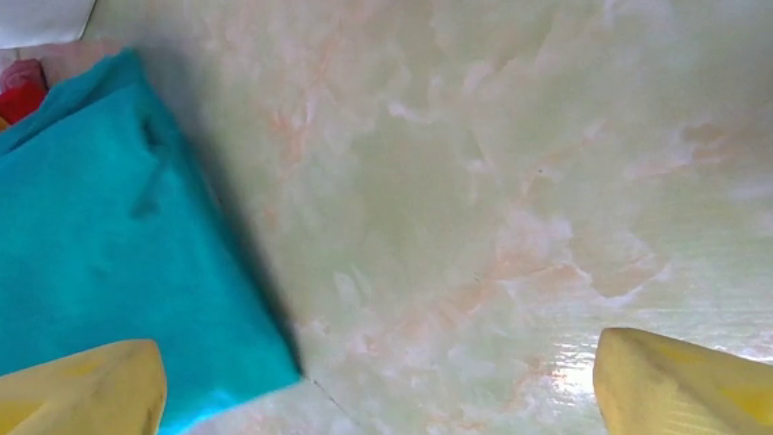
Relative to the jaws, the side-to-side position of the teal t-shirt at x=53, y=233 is 16cm to the left.
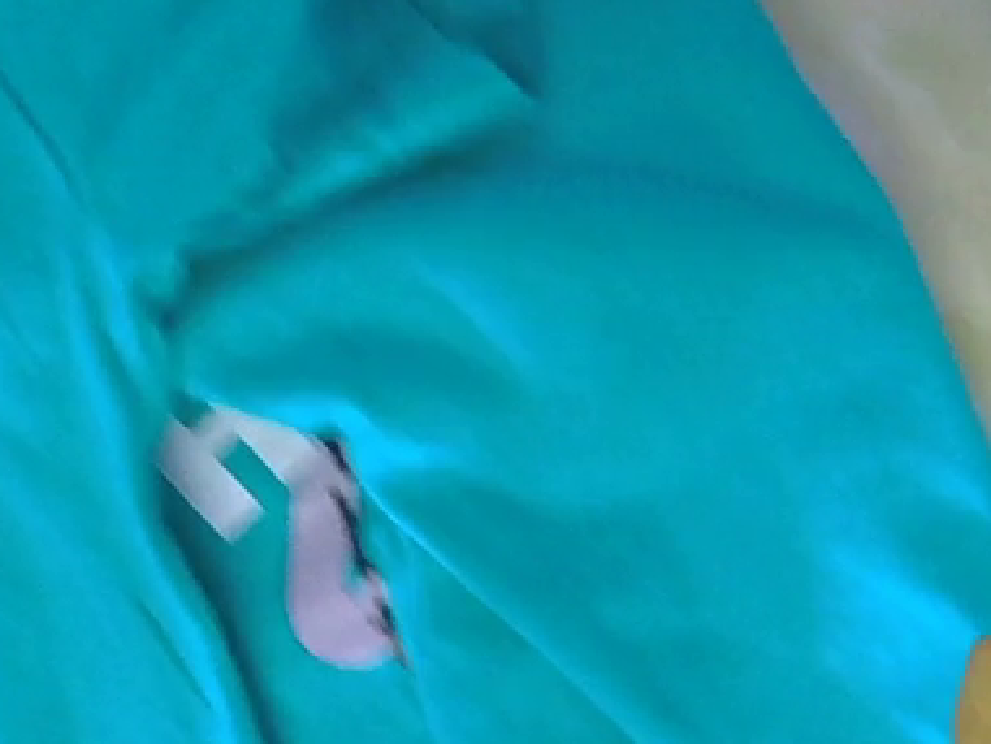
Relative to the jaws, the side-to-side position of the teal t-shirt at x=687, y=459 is 5cm to the right.
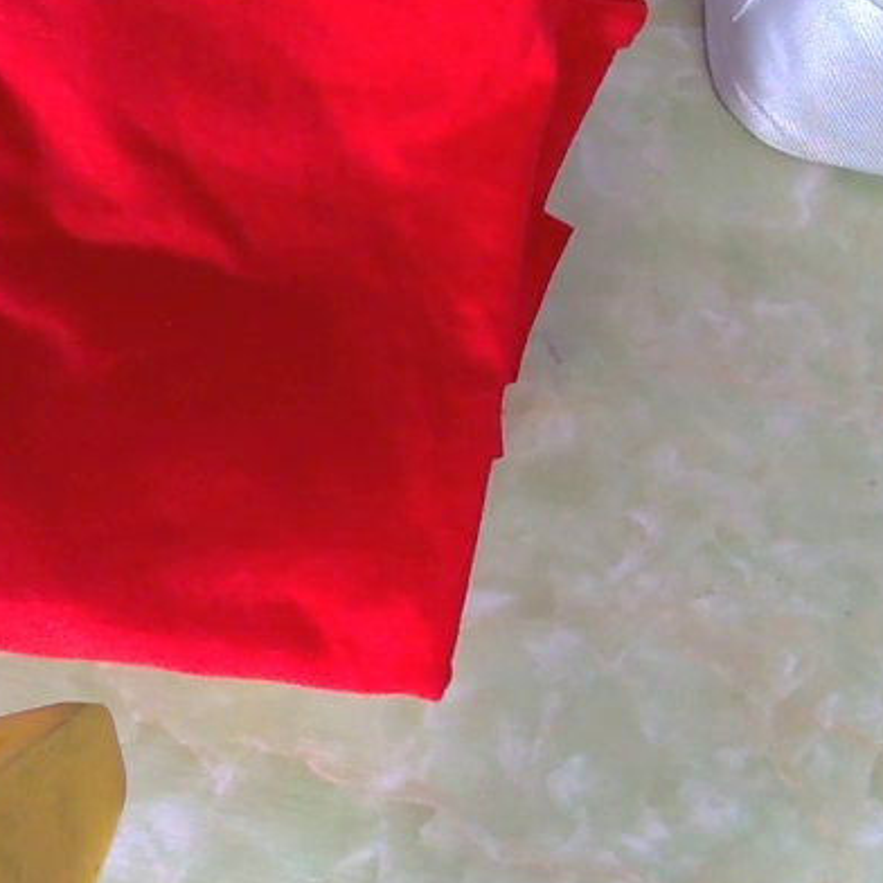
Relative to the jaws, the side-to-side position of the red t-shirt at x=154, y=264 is 8cm to the left.
